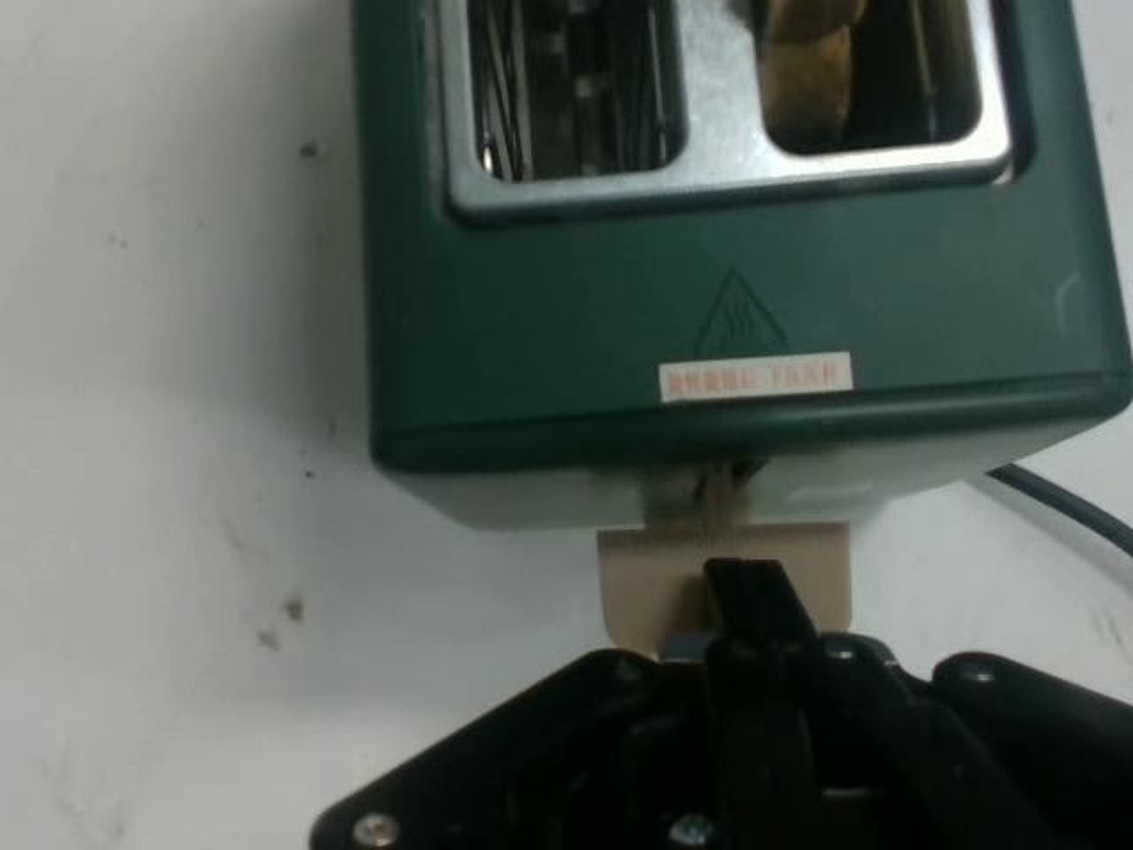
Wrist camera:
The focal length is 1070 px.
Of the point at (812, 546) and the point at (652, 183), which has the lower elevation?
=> the point at (812, 546)
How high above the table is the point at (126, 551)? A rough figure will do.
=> 0.00 m
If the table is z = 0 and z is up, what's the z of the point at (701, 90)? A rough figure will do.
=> 0.16 m
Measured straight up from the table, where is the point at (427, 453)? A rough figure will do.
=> 0.15 m
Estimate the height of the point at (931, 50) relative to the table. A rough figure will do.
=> 0.15 m
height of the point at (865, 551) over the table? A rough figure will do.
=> 0.00 m
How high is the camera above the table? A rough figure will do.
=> 0.33 m
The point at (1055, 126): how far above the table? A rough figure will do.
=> 0.16 m
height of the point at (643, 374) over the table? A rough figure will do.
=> 0.16 m
